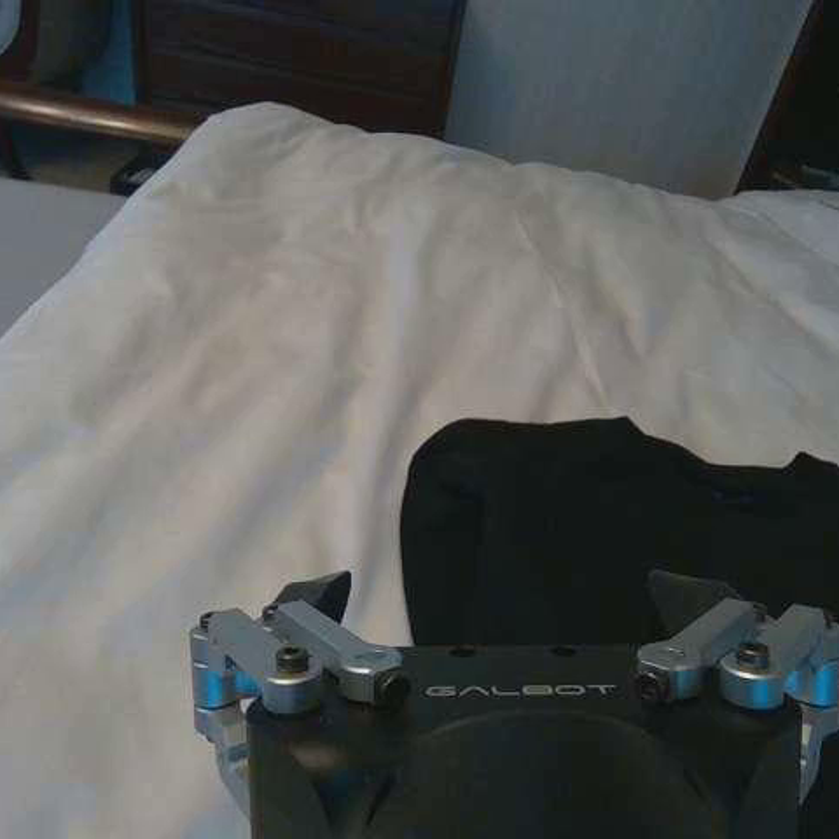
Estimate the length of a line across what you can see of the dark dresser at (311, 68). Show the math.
True size: about 114.5 cm
Edge pixels: (135, 68), (453, 68)
Size in the image = 453 - 135 = 318 px
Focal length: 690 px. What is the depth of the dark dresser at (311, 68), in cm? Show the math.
Distance = focal length * true size / size in the image = 690 * 114.5 / 318 = 248.4 cm
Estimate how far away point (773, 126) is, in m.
3.164
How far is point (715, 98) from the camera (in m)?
3.192
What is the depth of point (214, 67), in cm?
247.6
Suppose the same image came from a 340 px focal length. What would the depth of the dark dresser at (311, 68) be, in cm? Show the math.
Distance = focal length * true size / size in the image = 340 * 114.5 / 318 = 122.4 cm
